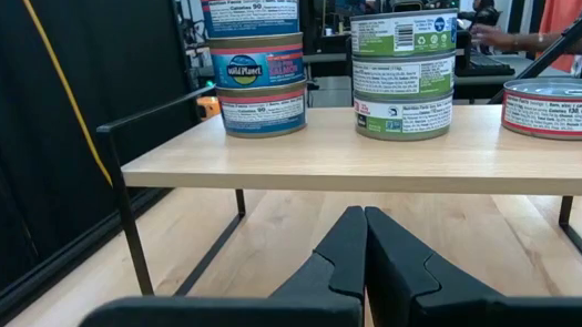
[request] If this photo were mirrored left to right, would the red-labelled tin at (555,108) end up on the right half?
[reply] no
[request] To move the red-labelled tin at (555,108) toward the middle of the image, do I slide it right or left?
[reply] left
